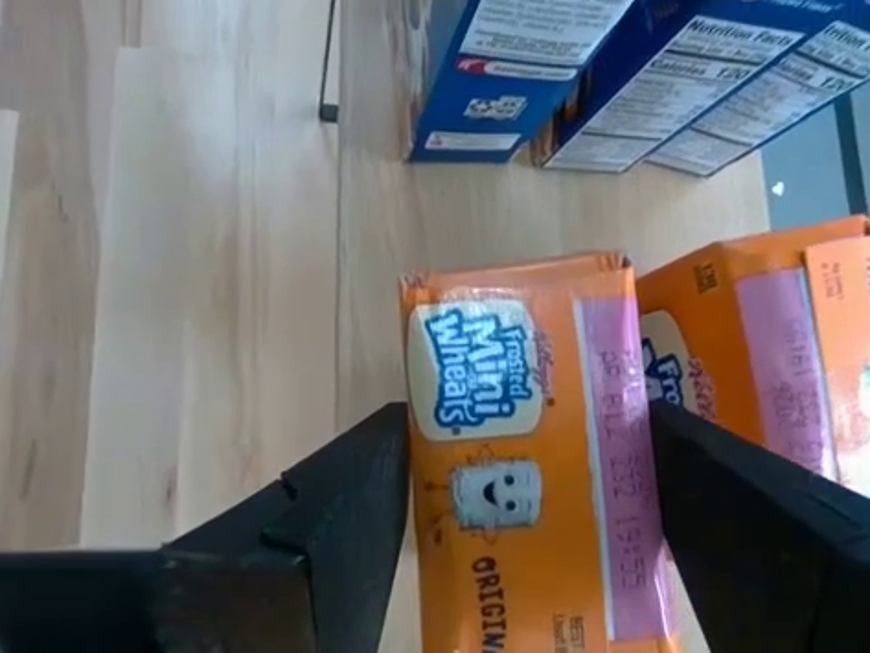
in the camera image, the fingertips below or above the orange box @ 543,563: Above
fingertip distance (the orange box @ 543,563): 2.5 cm
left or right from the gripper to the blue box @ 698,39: Right
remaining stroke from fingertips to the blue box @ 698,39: 8.1 cm
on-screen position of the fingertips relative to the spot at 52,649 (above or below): Above
